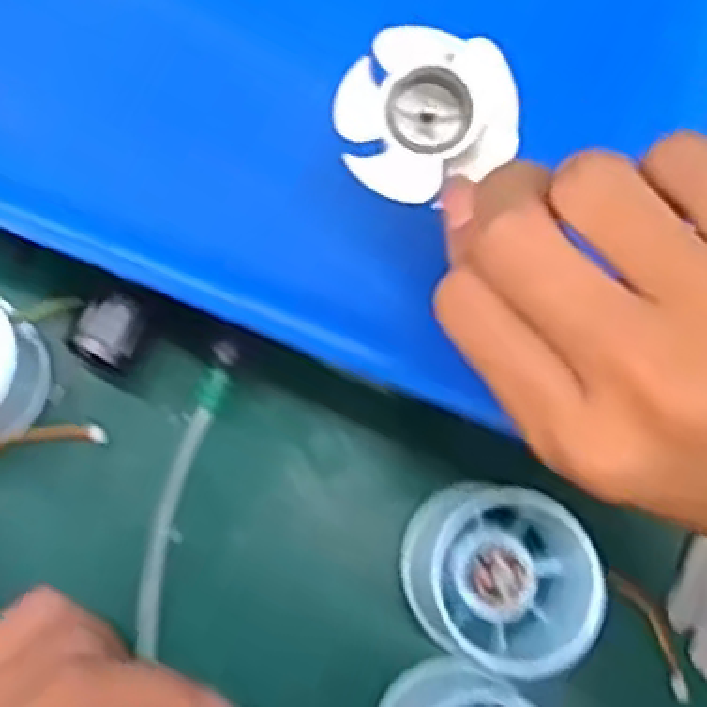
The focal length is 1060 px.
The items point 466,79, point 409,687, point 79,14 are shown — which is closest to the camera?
point 466,79

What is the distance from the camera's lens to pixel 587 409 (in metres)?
0.224

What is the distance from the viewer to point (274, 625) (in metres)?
0.386

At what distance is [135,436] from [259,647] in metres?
0.083

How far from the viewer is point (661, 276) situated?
0.221 metres

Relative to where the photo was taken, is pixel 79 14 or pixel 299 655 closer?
pixel 79 14

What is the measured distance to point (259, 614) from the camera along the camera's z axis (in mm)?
386

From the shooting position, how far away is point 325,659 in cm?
38.7

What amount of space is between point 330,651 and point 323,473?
0.193 ft

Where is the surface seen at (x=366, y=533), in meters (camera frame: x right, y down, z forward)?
(0.003, 0.062, 0.393)

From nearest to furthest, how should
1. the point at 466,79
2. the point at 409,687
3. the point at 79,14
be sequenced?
the point at 466,79 < the point at 79,14 < the point at 409,687

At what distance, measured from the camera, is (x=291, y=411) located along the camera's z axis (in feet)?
1.284

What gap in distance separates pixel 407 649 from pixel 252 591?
0.184ft

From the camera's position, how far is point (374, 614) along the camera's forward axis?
390mm

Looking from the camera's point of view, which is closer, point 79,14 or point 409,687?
point 79,14

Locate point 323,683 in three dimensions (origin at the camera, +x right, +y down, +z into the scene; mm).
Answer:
(-12, 110, 385)

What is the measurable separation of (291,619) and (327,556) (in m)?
0.024

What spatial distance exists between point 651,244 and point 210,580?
22.1 cm

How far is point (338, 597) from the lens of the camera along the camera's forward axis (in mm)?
390

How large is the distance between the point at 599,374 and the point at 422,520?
180 mm

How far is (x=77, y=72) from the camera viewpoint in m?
0.348

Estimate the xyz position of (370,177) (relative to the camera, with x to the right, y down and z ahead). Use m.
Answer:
(0.004, -0.045, 0.267)

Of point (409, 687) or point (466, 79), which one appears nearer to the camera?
point (466, 79)
